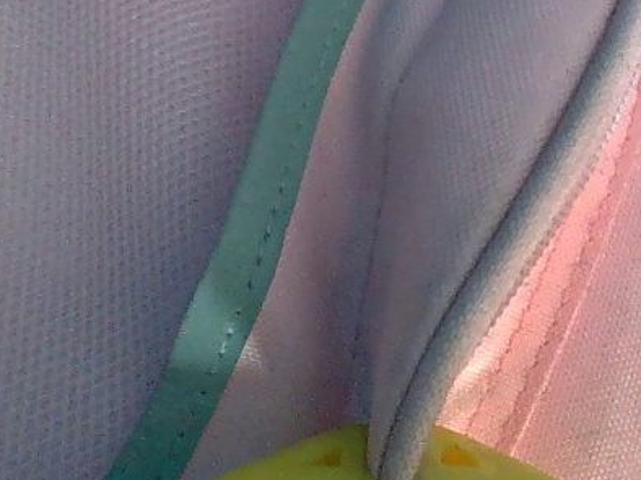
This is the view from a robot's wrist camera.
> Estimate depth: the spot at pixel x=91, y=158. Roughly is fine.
13 cm
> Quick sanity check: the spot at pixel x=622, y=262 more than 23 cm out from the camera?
no
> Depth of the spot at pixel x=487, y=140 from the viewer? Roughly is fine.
8 cm
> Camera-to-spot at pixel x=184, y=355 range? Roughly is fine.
11 cm
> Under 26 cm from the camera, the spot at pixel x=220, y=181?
yes
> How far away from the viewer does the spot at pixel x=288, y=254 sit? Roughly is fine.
11 cm
